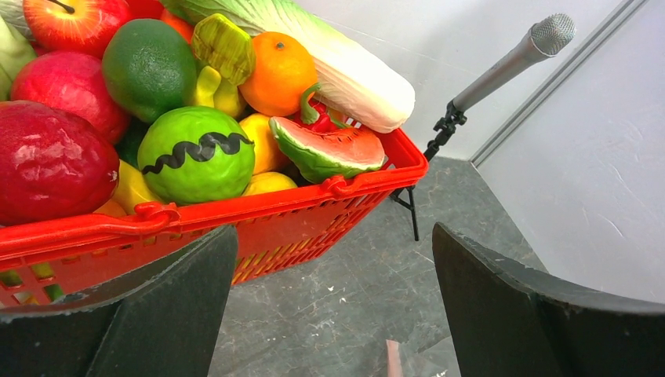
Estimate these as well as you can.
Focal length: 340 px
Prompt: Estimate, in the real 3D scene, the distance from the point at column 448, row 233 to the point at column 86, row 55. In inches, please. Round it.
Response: Around 12 in.

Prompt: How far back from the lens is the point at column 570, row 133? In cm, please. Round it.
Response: Around 83 cm.

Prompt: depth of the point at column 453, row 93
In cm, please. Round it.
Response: Around 81 cm.

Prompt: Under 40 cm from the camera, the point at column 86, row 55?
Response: Yep.

